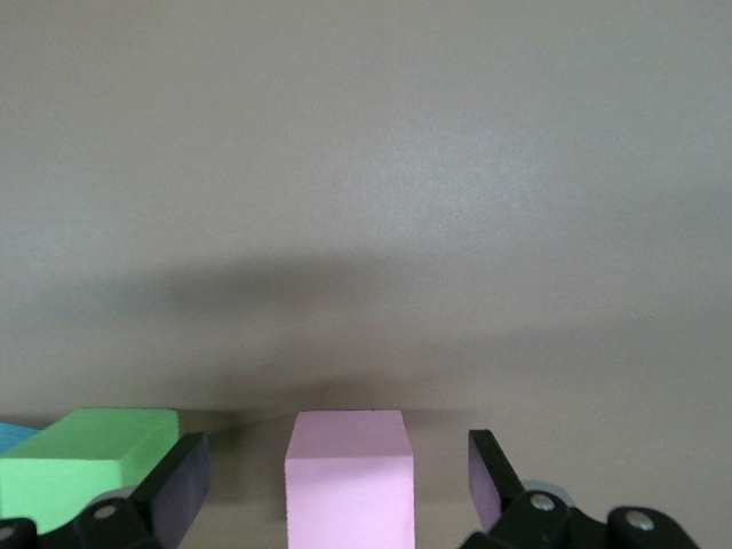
How much do I need to move up or down, in my own frame, to center the gripper on the green block at (93, 459)? No need to be exact. Say it as you would aloud. Answer: down three centimetres
How much do I need to move up or down, in my own frame, to center the gripper on the pink block at (349, 469)? No need to be exact. Say it as you would aloud. Answer: down four centimetres
how far is the green block at (93, 459) in front of gripper along the direction its pointing
No need to be exact. Say it as you would aloud. Answer: four centimetres
With 2 centimetres more along my pointing direction, would I still be short of the pink block at (349, 469)? Answer: yes
